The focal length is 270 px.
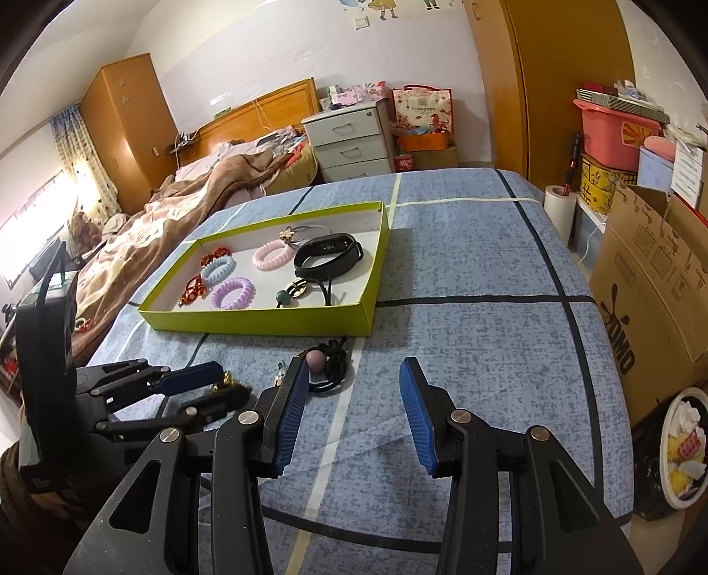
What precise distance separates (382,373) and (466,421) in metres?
0.094

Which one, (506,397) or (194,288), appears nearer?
(506,397)

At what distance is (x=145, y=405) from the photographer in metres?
0.185

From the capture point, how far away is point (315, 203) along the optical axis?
1.272ft

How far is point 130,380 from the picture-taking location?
0.140 metres

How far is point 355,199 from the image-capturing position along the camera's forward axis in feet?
1.185

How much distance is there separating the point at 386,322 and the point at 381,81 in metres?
1.744

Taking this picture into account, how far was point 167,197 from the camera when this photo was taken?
1443mm

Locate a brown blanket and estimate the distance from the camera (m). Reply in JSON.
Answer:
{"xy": [177, 212], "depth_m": 0.986}

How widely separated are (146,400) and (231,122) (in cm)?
212.2

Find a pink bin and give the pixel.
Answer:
(615, 128)

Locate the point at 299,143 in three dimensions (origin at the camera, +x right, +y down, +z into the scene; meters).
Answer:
(-0.306, -0.890, 1.383)

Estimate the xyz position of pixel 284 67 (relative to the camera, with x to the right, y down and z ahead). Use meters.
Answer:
(-0.459, -1.569, 1.317)

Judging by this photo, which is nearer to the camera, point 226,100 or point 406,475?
point 406,475

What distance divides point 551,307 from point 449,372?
0.094 metres

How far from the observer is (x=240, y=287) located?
0.273 m

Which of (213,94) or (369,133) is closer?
(369,133)

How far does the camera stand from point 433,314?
0.186 meters

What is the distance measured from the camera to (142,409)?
0.599ft

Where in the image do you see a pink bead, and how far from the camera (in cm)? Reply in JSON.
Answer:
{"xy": [316, 360], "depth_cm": 17.1}
